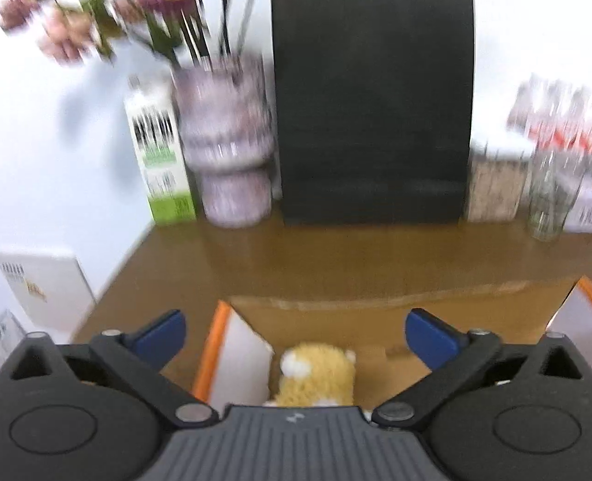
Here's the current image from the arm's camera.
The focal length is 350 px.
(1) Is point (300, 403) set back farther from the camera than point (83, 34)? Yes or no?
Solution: no
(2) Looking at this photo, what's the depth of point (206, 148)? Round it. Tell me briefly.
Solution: Depth: 17 in.
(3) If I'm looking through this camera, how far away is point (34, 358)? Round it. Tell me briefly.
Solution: Looks like 3 in.
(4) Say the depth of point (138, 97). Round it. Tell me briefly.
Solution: Estimated at 17 in.
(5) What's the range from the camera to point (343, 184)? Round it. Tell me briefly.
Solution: Roughly 18 in.
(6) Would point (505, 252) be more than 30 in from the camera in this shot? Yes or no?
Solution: no
